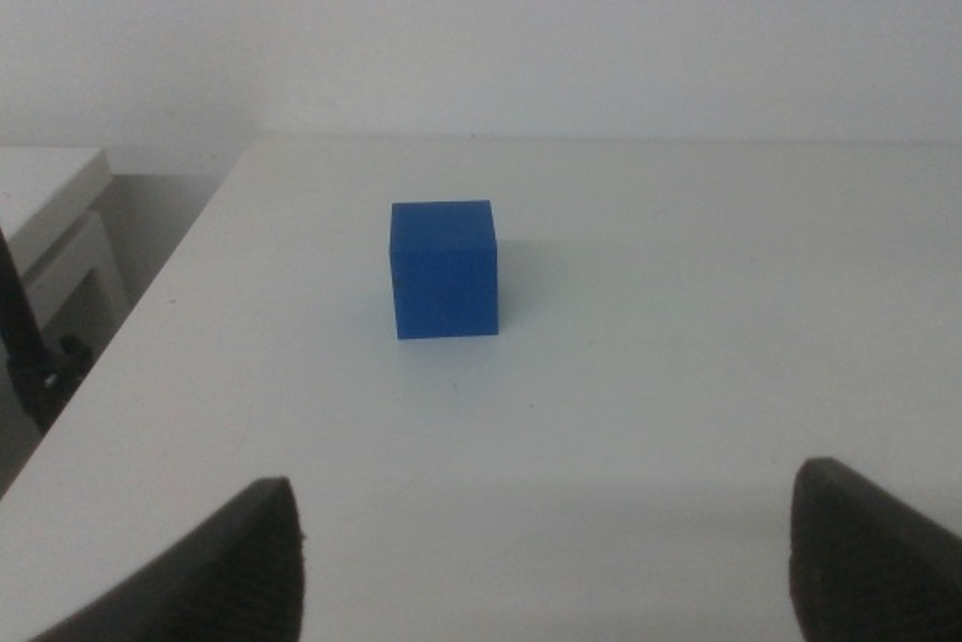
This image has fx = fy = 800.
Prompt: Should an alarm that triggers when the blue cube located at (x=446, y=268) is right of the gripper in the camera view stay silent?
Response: yes

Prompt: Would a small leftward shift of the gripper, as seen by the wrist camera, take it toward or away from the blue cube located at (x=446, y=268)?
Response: toward

